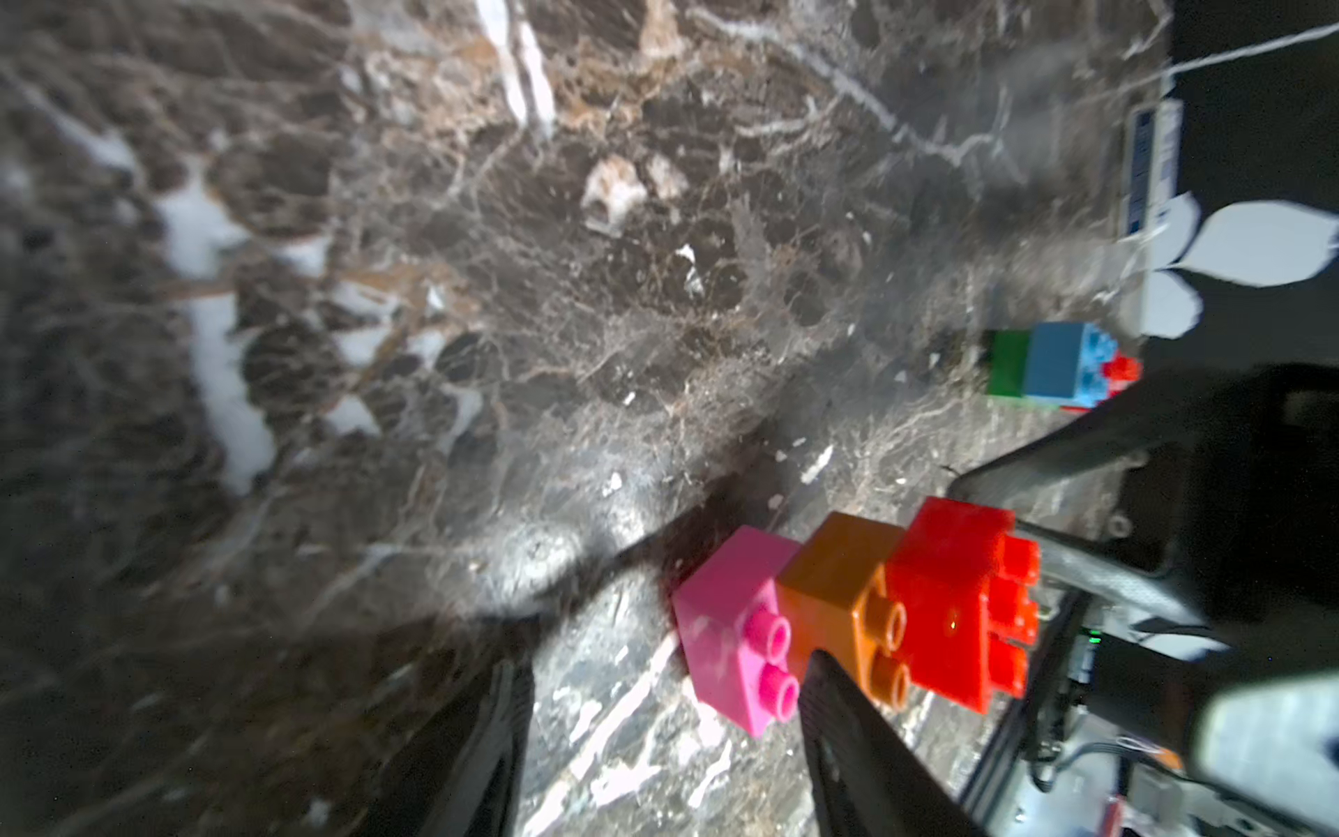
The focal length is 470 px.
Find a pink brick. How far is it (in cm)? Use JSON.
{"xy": [732, 626], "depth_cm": 10.3}
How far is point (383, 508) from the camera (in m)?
0.079
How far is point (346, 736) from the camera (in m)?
0.079
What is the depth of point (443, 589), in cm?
8.6
